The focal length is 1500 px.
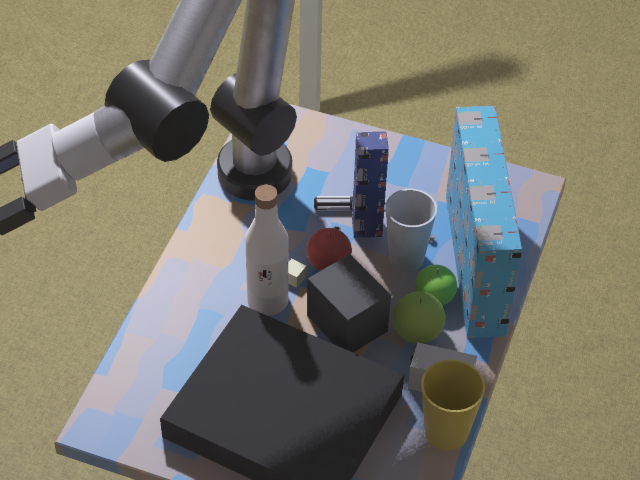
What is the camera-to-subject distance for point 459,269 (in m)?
2.20

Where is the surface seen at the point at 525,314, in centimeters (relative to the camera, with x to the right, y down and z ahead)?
(45.6, 16.5, 333.2)

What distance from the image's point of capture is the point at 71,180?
1866 millimetres

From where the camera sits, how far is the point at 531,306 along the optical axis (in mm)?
3346

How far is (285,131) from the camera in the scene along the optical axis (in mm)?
2244

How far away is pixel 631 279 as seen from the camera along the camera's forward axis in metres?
3.40

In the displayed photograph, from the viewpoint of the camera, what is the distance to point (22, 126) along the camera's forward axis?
368.6 centimetres

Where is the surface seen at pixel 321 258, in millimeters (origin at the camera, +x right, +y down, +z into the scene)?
(2, 27, 2180)

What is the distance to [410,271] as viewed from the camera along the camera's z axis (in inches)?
87.56

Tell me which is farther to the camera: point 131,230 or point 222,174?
point 131,230

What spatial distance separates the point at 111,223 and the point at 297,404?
1564 mm

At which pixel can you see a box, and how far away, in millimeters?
[482, 222], 2032 millimeters

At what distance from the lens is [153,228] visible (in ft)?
11.41

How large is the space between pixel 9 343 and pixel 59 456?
318mm

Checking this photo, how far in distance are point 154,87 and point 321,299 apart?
1.429 ft

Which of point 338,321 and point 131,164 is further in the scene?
point 131,164

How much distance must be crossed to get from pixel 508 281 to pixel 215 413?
1.433 feet
